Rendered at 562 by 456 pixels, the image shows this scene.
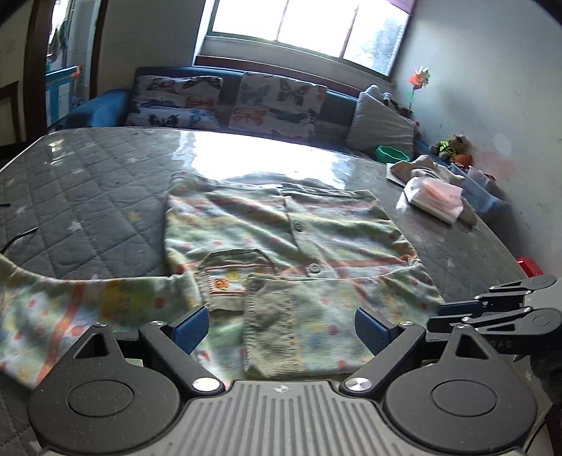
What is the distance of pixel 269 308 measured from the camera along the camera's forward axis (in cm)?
21.2

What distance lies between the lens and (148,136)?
1.497ft

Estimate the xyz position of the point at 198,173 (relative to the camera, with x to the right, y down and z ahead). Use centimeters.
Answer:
(-13.1, -11.2, 37.9)

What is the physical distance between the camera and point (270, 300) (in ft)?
0.719

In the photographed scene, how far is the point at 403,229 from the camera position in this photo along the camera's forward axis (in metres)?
0.407

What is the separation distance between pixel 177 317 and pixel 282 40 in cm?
283.5

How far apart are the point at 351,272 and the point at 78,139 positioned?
59.2 cm

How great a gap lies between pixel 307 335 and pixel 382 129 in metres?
2.037

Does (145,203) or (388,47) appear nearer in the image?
(145,203)

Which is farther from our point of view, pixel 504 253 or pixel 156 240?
pixel 504 253

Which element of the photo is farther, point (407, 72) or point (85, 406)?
point (407, 72)

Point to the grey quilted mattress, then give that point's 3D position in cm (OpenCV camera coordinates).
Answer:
(87, 196), at (-26.5, -6.8, 27.7)

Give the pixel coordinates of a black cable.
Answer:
[17, 238]

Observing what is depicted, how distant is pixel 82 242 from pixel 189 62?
190.3cm

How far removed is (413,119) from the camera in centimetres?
215.5

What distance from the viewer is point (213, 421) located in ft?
0.150

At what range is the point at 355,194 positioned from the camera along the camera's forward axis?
1.429ft

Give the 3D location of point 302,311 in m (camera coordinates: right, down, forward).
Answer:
(0.017, 0.056, 0.218)

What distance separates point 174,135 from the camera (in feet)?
1.584
